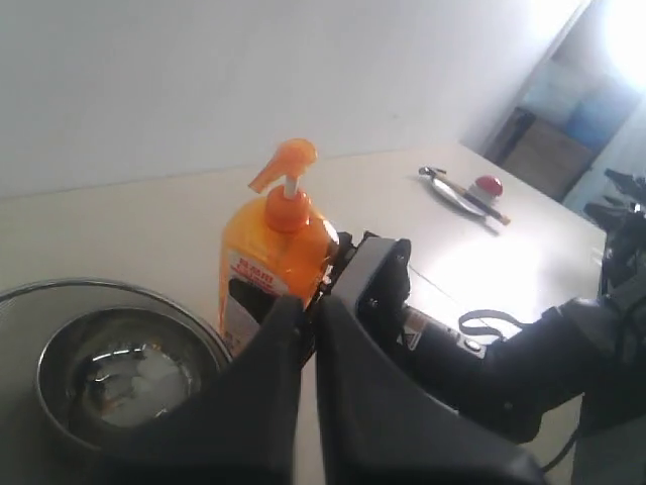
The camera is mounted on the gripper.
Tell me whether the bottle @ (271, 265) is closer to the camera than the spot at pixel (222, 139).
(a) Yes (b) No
a
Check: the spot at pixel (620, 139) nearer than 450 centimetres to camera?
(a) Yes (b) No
a
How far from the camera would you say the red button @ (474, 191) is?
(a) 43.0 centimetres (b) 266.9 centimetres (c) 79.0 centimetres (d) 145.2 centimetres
d
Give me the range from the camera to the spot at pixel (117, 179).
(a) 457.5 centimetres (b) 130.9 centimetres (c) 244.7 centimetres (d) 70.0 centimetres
d
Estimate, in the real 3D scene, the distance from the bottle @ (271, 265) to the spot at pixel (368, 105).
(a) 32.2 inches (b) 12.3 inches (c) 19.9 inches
a
